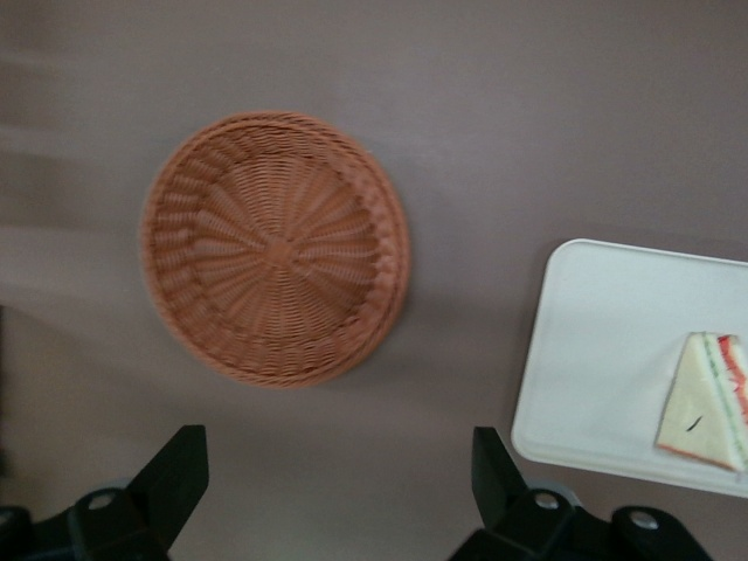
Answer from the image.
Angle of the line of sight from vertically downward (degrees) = 11
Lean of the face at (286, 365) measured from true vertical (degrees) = 35
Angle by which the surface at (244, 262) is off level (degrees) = 1
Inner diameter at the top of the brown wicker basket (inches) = 10.8
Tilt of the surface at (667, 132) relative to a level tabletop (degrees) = 0
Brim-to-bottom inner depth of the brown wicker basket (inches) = 1.8
